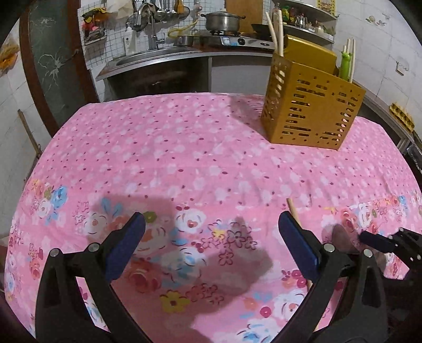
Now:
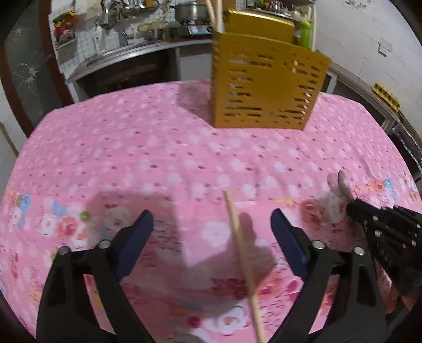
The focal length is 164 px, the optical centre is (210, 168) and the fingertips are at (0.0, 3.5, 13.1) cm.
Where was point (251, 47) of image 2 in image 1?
[312, 78]
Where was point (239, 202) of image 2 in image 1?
[298, 208]
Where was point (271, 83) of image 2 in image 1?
[321, 109]
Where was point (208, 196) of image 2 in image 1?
[275, 202]
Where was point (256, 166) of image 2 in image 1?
[308, 179]
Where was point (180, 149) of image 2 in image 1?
[246, 159]
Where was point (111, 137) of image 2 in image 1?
[171, 140]
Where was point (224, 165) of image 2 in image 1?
[284, 176]
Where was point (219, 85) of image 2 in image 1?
[282, 107]
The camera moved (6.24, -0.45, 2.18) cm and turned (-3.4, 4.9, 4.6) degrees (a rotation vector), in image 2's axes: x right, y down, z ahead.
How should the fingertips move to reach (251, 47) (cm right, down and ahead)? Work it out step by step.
Same point in image 1: (312, 78)
Lens distortion: too large to triangulate
Depth by eye ≈ 13.4 cm
Right of the camera ≈ 4.3 cm
Down from the camera ≈ -12.8 cm
Offset = (right, down, depth) - fingertips = (4.3, -12.8, 13.4) - (0.0, 3.5, 13.1) = (4.3, -16.3, 0.3) cm
If I closed now, would that point be between the fingertips? no
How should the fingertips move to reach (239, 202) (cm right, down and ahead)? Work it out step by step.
Same point in image 1: (298, 208)
Lens distortion: too large to triangulate
Depth by eye ≈ 15.3 cm
Right of the camera = (x - centre x) * depth / focal length = (239 - 210) * 15.3 / 164 = 2.7 cm
Down from the camera = (y - centre y) * depth / focal length = (202 - 168) * 15.3 / 164 = 3.2 cm
Offset = (right, down, depth) - fingertips = (2.7, 3.2, 15.3) - (0.0, 3.5, 13.1) = (2.7, -0.3, 2.2) cm
If I closed now, would that point be between the fingertips? no
